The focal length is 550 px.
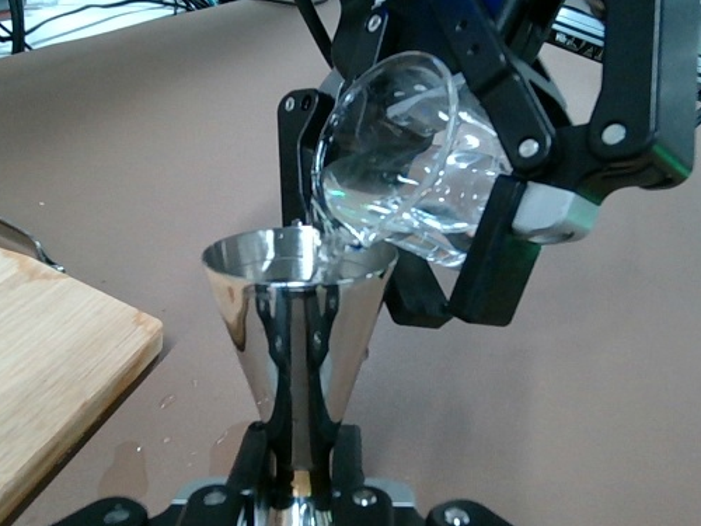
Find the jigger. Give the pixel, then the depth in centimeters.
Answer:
[296,316], 12.1 centimeters

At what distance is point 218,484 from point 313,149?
0.129 m

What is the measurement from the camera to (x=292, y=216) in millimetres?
210

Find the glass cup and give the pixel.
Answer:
(411, 157)

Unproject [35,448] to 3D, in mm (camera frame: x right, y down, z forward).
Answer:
(-114, 67, 193)

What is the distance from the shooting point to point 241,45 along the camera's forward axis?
62.3 centimetres

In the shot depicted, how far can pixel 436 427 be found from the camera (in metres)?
0.272

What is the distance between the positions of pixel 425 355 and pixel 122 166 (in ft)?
0.797

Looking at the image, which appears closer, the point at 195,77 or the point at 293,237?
the point at 293,237

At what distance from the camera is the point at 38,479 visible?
0.643ft

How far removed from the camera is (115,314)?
24.7 centimetres

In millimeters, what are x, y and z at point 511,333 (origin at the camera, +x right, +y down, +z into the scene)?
(101, 44, 345)

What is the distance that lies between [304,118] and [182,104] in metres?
0.301

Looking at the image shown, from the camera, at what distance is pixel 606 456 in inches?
11.32

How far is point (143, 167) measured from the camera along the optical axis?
1.244ft

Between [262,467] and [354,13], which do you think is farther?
[354,13]

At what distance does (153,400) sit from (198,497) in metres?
0.134

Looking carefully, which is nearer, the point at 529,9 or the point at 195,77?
the point at 529,9

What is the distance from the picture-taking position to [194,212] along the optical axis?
1.161ft
